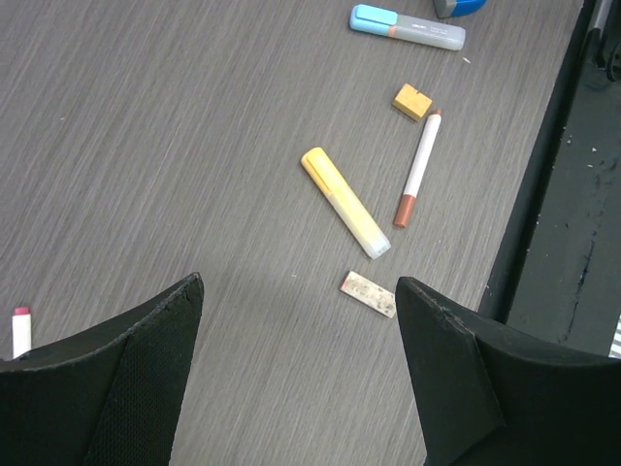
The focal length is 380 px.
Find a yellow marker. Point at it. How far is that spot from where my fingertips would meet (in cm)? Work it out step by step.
Where the fingertips would meet: pixel (302, 281), depth ≈ 14.9 cm
Yellow marker: pixel (317, 164), depth ≈ 35.3 cm
Ahead = object depth - fingertip depth = 35.3 - 14.9 = 20.4 cm
Right of the fingertips ≈ 0.9 cm
Down from the fingertips ≈ -8.3 cm
Total distance = √(ahead² + right² + down²) = √(20.4² + 0.9² + (-8.3)²) = 22.0 cm
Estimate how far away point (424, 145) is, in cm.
37.2
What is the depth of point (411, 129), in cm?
38.0
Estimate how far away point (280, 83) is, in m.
0.377
